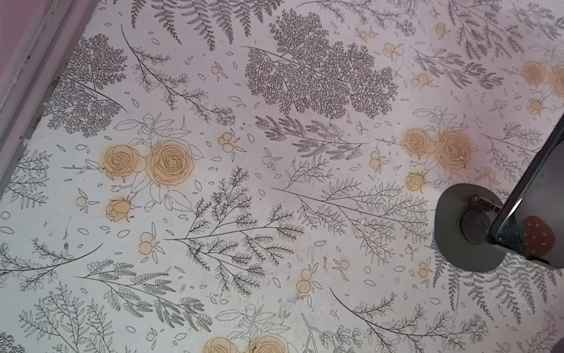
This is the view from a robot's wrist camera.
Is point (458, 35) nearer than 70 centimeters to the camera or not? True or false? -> True.
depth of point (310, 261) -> 27.6 centimeters.
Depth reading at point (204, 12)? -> 31.8 centimeters.
